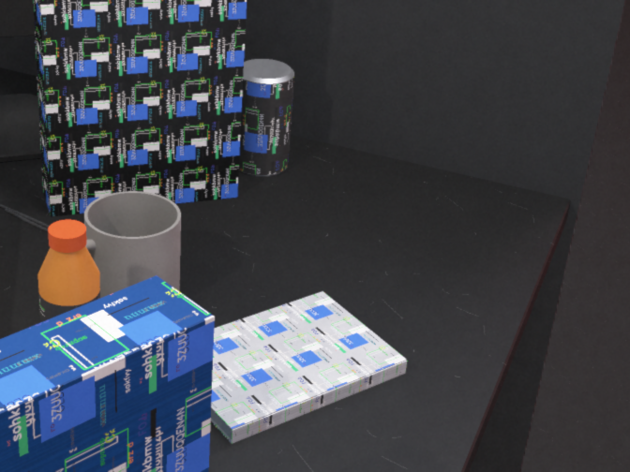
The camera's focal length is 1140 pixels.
How much distance separates the camera from the mug located at (133, 253)? Reply in plain English.
Answer:
Looks like 100.9 centimetres.
What distance separates the book located at (292, 364) from the camera? Reply in plain English.
Answer:
About 98.4 centimetres from the camera.
How far back from the lens is the can located at (265, 117)? Reply in plain English.
Answer:
Its depth is about 126.8 centimetres.
i need the depth for pixel (128, 419)
Reply in plain English.
Answer:
Maybe 64.8 centimetres.
How far does the camera sit from pixel (221, 278)? Reply in plain English.
Answer:
I'd estimate 112.0 centimetres.
Along the viewing direction, how far away is pixel (30, 427)? Reply in plain English.
Answer:
Maybe 59.5 centimetres.
